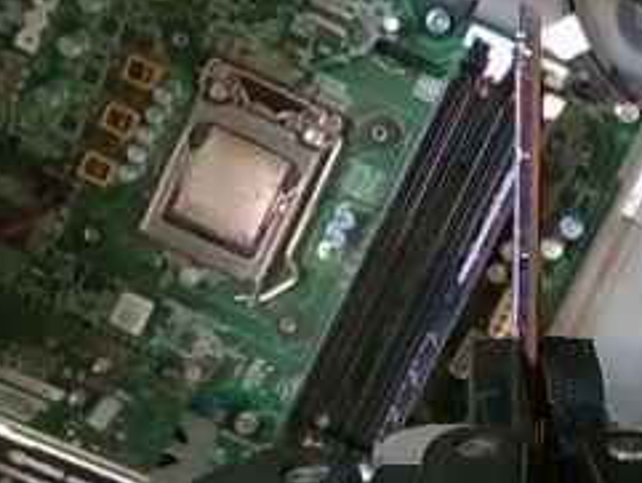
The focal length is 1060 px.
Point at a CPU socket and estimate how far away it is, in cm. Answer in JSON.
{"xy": [254, 153], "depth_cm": 35.7}
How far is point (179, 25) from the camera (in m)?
0.357
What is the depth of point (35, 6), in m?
0.356
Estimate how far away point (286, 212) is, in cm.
35.9
